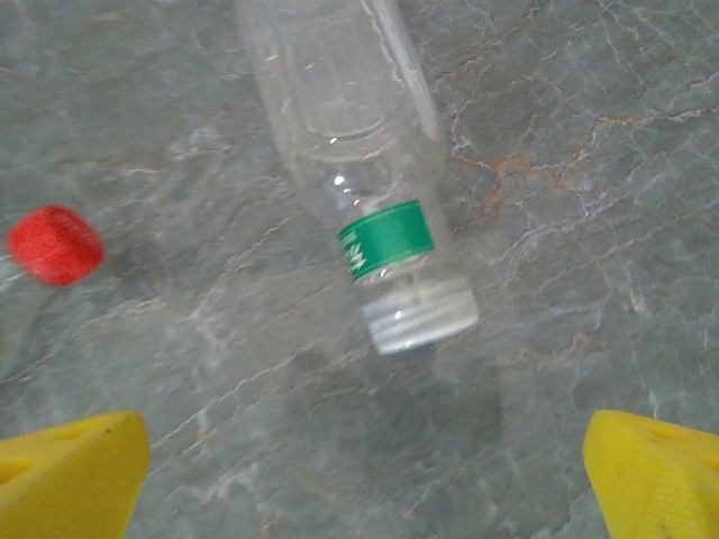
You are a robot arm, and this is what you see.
What is the distance between the camera and the green-banded bottle located at x=357, y=168?
=> 15.2 centimetres
How far is the spot at x=665, y=323 located from the spot at x=107, y=32?
=> 29.8 centimetres
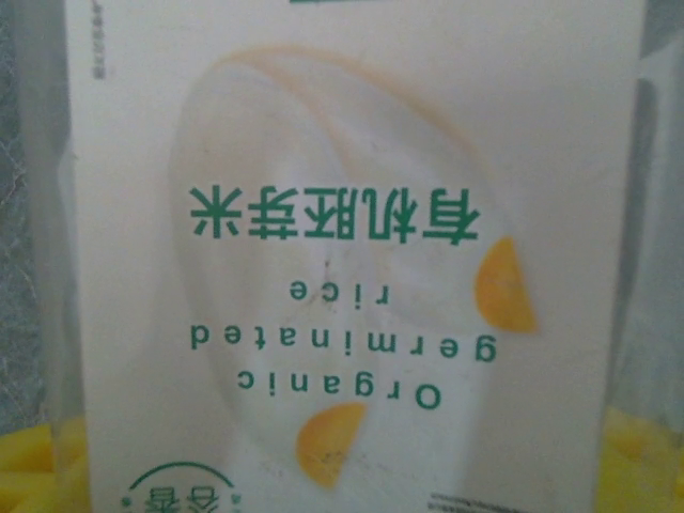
What is the distance between the camera and the spot at x=18, y=265?
=> 12.3 centimetres
How far is the spot at x=18, y=265 located from the spot at x=33, y=348?
=> 2.5 centimetres
